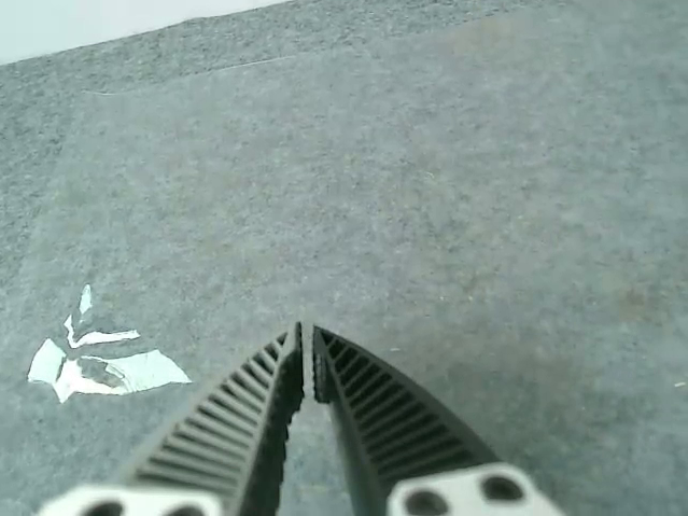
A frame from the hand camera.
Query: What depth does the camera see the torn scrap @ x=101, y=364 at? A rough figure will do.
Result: about 0.20 m
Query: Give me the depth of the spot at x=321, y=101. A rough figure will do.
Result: about 0.24 m
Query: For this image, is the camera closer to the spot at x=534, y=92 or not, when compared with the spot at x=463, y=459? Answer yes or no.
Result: no
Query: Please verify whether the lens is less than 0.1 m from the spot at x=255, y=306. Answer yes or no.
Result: no
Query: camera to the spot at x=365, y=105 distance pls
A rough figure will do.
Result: about 0.24 m
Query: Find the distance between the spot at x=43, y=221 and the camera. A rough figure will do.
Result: about 0.25 m
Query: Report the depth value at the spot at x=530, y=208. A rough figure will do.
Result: about 0.22 m
